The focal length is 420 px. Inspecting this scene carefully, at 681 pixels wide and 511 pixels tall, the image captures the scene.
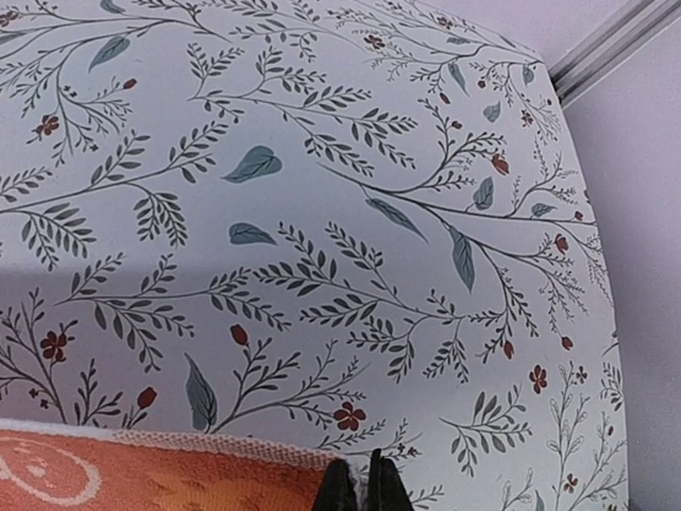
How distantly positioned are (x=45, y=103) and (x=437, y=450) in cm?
27.8

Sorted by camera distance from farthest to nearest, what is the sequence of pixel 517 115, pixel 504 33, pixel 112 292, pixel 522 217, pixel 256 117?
pixel 504 33, pixel 517 115, pixel 522 217, pixel 256 117, pixel 112 292

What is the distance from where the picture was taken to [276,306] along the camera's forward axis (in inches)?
7.52

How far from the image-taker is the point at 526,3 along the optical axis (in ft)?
1.014

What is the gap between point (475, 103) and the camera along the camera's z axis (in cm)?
29.3

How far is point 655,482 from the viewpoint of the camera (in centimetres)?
24.1

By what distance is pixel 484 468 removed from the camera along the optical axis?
0.200 m

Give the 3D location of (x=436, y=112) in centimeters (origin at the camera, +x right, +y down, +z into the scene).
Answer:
(6.6, -9.9, 27.2)

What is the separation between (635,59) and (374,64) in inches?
10.73

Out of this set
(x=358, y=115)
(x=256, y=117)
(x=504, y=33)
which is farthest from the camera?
(x=504, y=33)

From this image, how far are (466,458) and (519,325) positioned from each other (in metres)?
0.089

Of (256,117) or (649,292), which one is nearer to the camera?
(256,117)

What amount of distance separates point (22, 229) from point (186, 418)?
11.7 centimetres

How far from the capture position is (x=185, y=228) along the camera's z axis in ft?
0.614

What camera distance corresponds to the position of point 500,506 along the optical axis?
0.195 meters

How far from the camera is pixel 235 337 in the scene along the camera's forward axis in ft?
0.589

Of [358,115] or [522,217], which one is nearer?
[358,115]

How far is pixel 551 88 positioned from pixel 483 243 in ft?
0.721

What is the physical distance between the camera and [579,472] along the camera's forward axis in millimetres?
221

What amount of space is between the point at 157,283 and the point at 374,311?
0.105 m

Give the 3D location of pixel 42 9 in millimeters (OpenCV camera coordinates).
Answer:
(-196, -160, 191)

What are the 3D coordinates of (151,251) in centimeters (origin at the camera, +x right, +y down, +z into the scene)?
(-8.6, -0.2, 17.8)

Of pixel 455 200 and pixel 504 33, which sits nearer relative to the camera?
pixel 455 200
